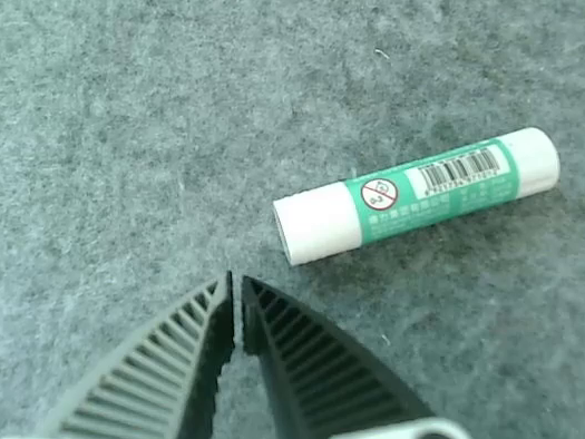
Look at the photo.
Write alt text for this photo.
A white and green tube lies on grey felt near the tips of a dark ribbed gripper.
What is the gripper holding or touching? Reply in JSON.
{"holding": null, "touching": null}
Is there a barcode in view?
Yes, there is a barcode in view.
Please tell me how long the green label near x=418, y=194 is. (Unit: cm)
4.6
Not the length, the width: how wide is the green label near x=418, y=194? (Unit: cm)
1.8
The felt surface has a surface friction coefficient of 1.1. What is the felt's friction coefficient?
1.1
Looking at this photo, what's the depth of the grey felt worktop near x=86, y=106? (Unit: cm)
16.7
